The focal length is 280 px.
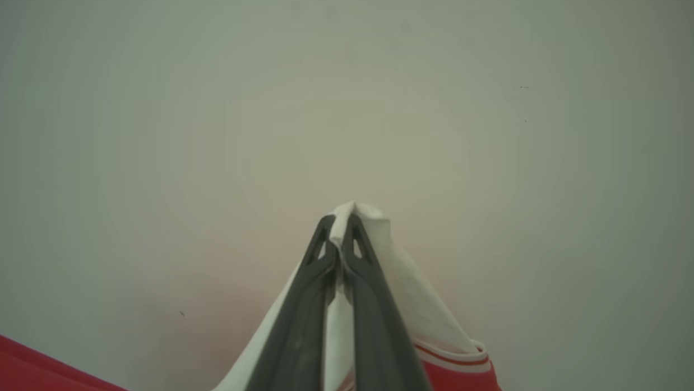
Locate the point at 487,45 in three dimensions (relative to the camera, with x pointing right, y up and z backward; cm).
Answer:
(12.8, 13.7, -24.5)

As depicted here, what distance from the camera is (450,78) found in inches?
10.10

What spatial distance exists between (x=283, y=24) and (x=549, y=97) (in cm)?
26.6

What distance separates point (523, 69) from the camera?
24.3 centimetres

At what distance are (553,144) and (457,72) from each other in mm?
114

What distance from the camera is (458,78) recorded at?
255 millimetres

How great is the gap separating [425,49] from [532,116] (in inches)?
4.64

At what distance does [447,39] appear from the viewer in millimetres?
250

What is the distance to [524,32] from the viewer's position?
239 mm

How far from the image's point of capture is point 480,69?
0.820 ft

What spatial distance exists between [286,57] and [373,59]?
0.292 feet

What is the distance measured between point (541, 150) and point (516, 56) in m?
0.090

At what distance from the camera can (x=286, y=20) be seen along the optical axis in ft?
0.915

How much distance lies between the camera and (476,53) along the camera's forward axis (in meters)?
0.247

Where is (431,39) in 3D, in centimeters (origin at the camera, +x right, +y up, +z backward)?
(7.9, 14.5, -25.3)

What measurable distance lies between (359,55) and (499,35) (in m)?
0.129

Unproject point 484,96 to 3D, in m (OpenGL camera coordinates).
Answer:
(0.129, 0.093, -0.255)

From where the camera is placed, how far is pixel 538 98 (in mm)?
245
